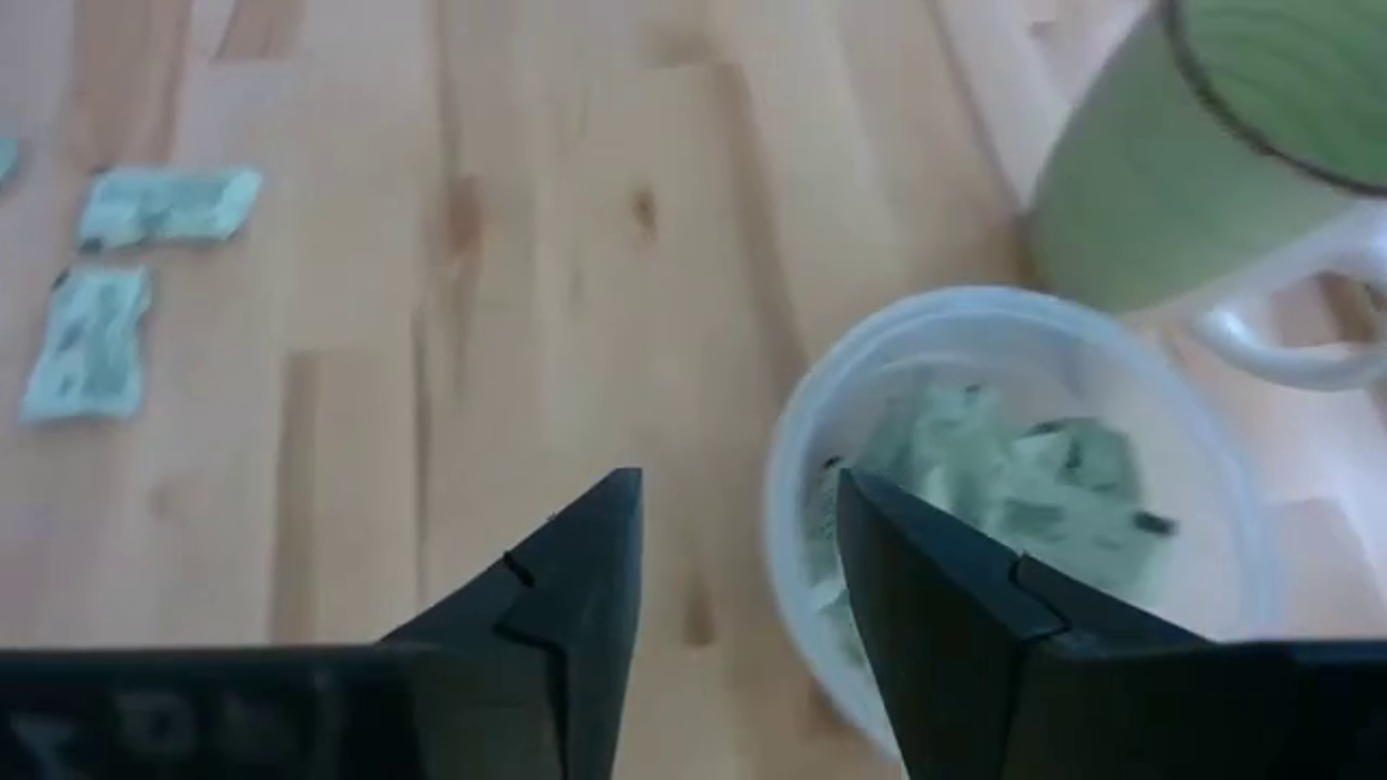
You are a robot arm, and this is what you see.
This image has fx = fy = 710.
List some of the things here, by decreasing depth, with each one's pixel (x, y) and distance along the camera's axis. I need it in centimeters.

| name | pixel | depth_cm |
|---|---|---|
| green wrapped candy | [126, 206] | 24.6 |
| green wrapped candy | [89, 362] | 22.7 |
| green mug | [1223, 152] | 16.6 |
| clear plastic bowl | [1047, 358] | 16.3 |
| green wrapped candy | [887, 449] | 15.9 |
| green wrapped candy | [1099, 458] | 15.8 |
| green wrapped candy | [961, 440] | 15.6 |
| green wrapped candy | [820, 516] | 15.0 |
| green wrapped candy | [1093, 538] | 14.8 |

